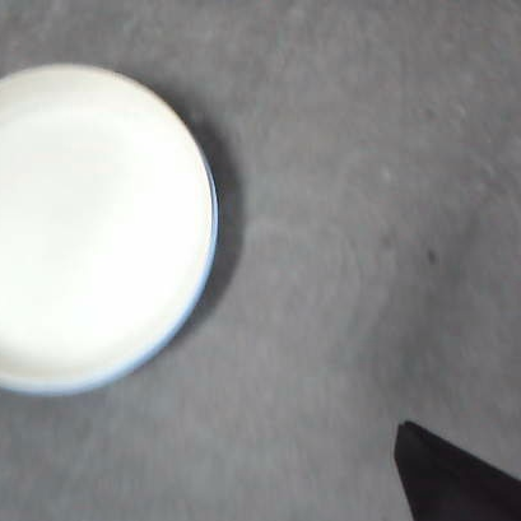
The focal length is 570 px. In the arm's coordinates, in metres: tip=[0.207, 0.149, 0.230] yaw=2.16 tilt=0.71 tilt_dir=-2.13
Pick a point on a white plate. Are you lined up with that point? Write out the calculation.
White plate: pixel (56, 217)
Spot straight below the gripper: (306, 455)
Error right in the picture ≈ -0.151 m
Error up in the picture ≈ 0.148 m
Picture right, in the arm's axes = (cos(yaw), sin(yaw)) = (cos(2.16), sin(2.16)) = (-0.556, 0.831)
Picture up, in the arm's axes = (-sin(yaw), cos(yaw)) = (-0.831, -0.556)
Move = error right × picture right + error up × picture up = -0.151 × (-0.556, 0.831) + 0.148 × (-0.831, -0.556) = (-0.039, -0.208) m
Goal = tip + move = (0.207, 0.149) + (-0.039, -0.208) = (0.168, -0.059) m
Distance to move = √((-0.039)² + (-0.208)²) = 0.212 m
Lined up (within 0.02 m)? 0.212 ≥ 0.02, so no
